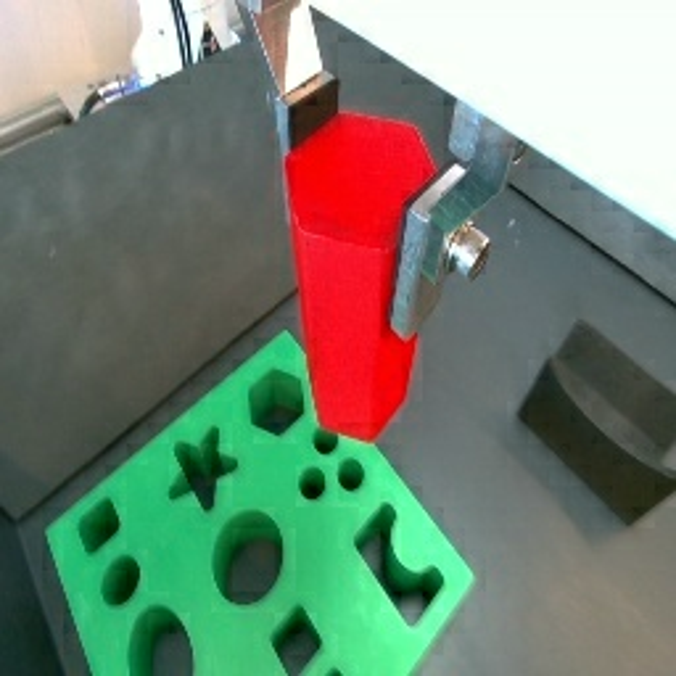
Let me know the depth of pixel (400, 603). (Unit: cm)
Roughly 33.6cm.
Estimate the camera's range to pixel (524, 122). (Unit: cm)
Roughly 7.5cm.
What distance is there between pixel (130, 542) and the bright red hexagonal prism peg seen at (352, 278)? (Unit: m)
Roughly 0.274m.
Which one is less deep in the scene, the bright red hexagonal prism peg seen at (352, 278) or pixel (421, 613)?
The bright red hexagonal prism peg seen at (352, 278).
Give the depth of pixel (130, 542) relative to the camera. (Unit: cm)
Roughly 30.9cm.
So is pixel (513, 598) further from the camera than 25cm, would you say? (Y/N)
Y.
